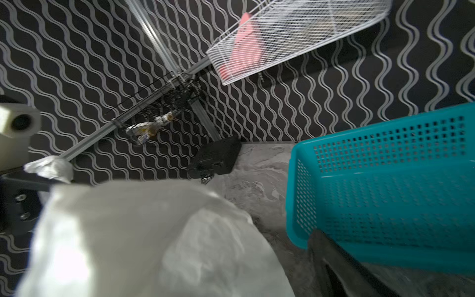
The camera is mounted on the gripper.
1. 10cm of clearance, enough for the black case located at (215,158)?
No.
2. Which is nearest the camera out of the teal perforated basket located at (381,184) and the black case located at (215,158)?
The teal perforated basket.
